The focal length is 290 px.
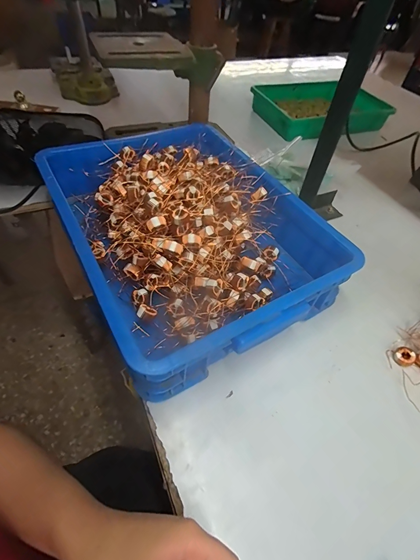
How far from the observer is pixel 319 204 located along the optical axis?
594 mm

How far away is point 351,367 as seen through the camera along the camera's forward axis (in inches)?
15.35

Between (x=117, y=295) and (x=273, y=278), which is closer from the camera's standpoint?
(x=117, y=295)

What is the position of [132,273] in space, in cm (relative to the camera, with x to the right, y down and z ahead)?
(-10.4, -0.9, 38.9)

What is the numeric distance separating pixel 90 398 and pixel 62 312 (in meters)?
0.39

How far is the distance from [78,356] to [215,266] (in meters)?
0.90

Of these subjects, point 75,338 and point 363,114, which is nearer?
point 363,114

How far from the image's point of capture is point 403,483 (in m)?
0.30

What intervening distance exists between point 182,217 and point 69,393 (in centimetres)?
92.4

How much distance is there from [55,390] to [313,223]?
1.02 m

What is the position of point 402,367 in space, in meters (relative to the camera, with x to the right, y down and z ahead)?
(0.257, 0.117, 0.387)

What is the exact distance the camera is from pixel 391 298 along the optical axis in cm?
48.8

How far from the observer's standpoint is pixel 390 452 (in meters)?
0.32

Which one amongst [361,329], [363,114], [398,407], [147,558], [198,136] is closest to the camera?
[147,558]

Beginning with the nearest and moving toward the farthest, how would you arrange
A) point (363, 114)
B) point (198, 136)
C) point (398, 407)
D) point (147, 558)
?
1. point (147, 558)
2. point (398, 407)
3. point (198, 136)
4. point (363, 114)

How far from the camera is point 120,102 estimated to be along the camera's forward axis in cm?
87.5

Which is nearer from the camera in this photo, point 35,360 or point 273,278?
point 273,278

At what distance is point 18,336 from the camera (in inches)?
44.51

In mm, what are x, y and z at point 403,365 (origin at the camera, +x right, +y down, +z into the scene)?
(259, 114, 387)

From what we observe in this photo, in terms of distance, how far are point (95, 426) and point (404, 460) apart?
35.43 inches

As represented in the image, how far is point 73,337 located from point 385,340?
42.21 inches

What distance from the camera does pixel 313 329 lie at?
0.42 meters

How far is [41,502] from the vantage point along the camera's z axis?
0.773ft
